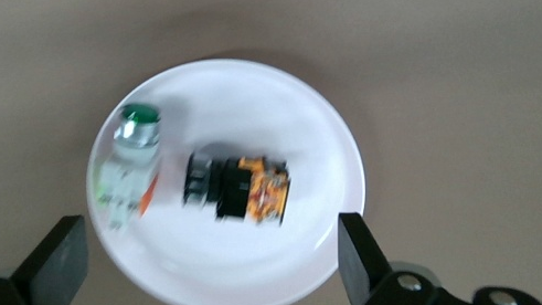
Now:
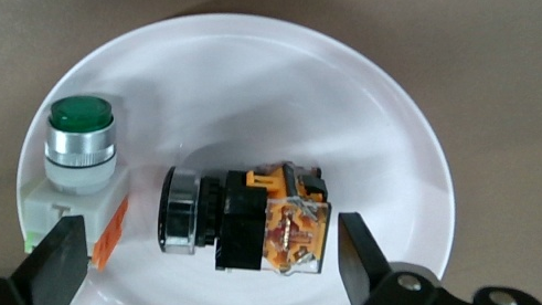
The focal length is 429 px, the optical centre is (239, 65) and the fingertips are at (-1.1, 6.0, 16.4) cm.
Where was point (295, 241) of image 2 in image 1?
[267, 202]
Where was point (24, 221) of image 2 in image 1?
[95, 180]
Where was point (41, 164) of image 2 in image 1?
[110, 144]
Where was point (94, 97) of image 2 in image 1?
[147, 105]
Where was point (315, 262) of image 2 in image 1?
[278, 217]
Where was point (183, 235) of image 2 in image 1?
[200, 193]
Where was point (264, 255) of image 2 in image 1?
[247, 210]
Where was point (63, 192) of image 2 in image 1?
[125, 163]
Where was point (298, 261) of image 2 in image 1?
[268, 215]
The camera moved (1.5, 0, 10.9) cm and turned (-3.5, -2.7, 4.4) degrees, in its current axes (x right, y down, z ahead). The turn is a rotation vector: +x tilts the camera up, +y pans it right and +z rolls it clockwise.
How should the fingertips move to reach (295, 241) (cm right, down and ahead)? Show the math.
In image 1: (267, 202)
Lens distortion: small
Corrected for the turn = (267, 202) rotated by (3.5, 2.7, -4.4) degrees = (296, 171)
Shift in y = 171 - 241 = -70 px
Pixels from centre = 171 - 65 = 106 px
Depth = (focal length * move down - pixels from centre * move ahead) / shift = (429 * 0 - 106 * 10.9) / (-70) = (0 - 1155.4) / (-70) = -1155.4 / (-70) = 16.5 cm
Right of the camera = (x - centre x) * depth / focal length = (295 - 239) * 16.5 / 429 = 2.2 cm
Down from the camera = (y - centre y) * depth / focal length = (241 - 65) * 16.5 / 429 = 6.8 cm
From the fingertips = (right, down, depth) - fingertips = (2.2, 6.8, 16.5) - (-1.1, 6.0, 16.4) = (3.3, 0.8, 0.1) cm
If I closed now, would that point be between the fingertips? maybe
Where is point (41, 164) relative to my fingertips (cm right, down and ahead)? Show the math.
In image 1: (110, 144)
Lens distortion: small
Corrected for the turn = (110, 144) rotated by (3.5, 2.7, -4.4) degrees = (138, 125)
Shift in x = 138 - 41 = 97 px
Pixels from centre = 138 - 239 = -101 px
Depth = (focal length * move right - pixels from centre * move ahead) / shift = (429 * 1.5 - (-101) * 10.9) / 97 = (643.5 - (-1100.9)) / 97 = 1744.4 / 97 = 18.0 cm
Right of the camera = (x - centre x) * depth / focal length = (41 - 239) * 18.0 / 429 = -8.3 cm
Down from the camera = (y - centre y) * depth / focal length = (164 - 65) * 18.0 / 429 = 4.2 cm
From the fingertips = (right, down, depth) - fingertips = (-8.3, 4.2, 18.0) - (-1.1, 6.0, 16.4) = (-7.2, -1.8, 1.6) cm
If I closed now, would that point be between the fingertips? no
